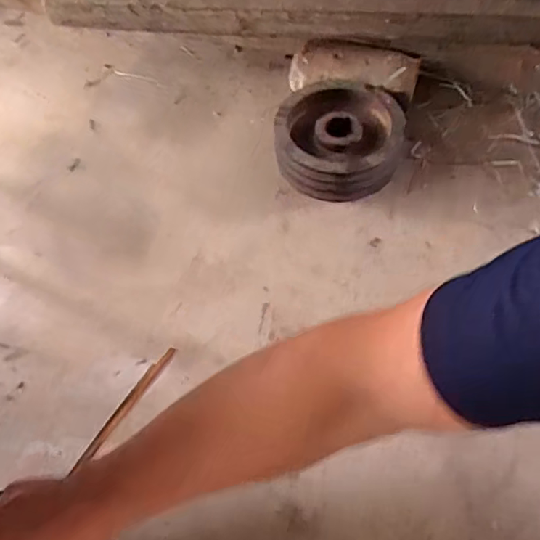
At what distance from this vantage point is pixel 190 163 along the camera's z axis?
84.7 centimetres

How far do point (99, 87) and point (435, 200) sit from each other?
606 millimetres

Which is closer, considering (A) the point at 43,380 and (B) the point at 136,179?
(A) the point at 43,380

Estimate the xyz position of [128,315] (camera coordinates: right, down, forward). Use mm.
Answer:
(-187, 60, 709)

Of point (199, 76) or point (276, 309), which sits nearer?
point (276, 309)

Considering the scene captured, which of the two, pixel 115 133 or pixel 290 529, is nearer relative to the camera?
pixel 290 529

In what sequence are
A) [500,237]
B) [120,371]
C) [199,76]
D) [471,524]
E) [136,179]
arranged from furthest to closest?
[199,76] → [136,179] → [500,237] → [120,371] → [471,524]

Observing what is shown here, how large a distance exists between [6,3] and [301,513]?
3.567 feet

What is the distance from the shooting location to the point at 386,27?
815mm

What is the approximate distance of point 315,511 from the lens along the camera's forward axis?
567 mm

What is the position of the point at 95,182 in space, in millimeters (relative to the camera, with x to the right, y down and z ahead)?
(-273, -137, 834)

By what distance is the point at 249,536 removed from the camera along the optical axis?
1.840ft

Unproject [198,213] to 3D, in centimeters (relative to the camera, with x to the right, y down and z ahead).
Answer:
(-10.8, -8.6, 80.5)

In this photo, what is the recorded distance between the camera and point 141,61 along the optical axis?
971mm

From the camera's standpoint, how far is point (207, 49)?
0.942 meters

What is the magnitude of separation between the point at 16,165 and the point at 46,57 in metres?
0.269

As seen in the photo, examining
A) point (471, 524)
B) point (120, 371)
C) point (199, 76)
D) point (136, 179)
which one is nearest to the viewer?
point (471, 524)

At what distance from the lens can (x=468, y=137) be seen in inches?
32.82

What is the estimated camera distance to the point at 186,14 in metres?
0.835

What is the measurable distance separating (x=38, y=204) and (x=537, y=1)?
0.805 meters

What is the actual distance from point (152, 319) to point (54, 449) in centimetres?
19.2

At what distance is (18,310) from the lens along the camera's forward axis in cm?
73.2

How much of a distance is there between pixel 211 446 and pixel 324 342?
105 mm
